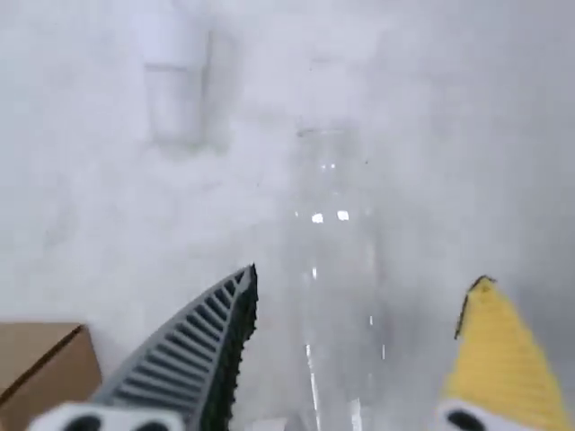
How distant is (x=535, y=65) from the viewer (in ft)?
0.429

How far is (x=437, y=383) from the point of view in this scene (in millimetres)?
171

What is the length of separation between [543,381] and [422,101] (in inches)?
3.61

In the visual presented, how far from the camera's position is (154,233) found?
168mm

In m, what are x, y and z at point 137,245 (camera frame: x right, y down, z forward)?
(-0.063, 0.012, 0.171)

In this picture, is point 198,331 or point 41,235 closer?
point 198,331

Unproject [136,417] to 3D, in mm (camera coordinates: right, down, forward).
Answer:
(-27, 35, 72)

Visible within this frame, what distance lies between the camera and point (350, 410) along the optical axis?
18.1cm

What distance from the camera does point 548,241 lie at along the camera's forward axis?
5.77 inches

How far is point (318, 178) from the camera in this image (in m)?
0.151

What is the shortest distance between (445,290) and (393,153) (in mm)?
58

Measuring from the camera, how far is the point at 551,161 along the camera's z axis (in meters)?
0.139

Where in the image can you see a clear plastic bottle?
(327, 233)

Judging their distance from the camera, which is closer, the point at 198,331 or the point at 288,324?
the point at 198,331

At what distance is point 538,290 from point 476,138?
6.3cm

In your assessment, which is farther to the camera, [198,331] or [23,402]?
[23,402]

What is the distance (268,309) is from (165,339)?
0.081 meters

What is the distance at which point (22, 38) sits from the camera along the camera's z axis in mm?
151
